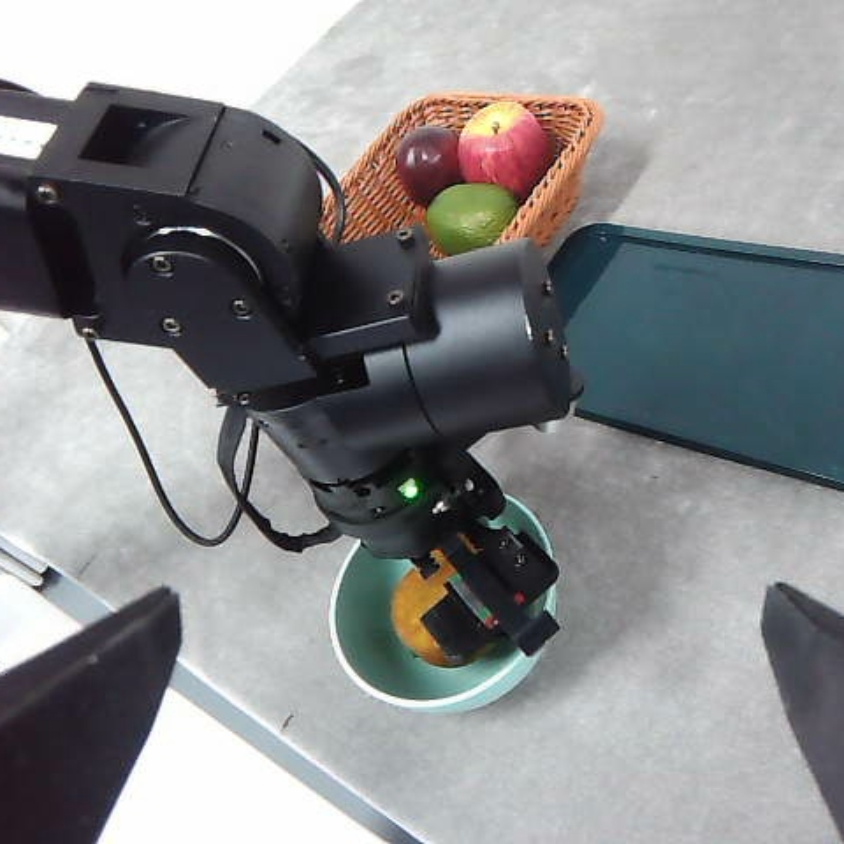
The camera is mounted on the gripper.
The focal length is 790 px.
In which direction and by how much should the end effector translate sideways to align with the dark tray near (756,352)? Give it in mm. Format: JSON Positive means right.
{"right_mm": 174}
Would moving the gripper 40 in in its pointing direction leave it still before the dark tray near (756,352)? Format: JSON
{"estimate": false}
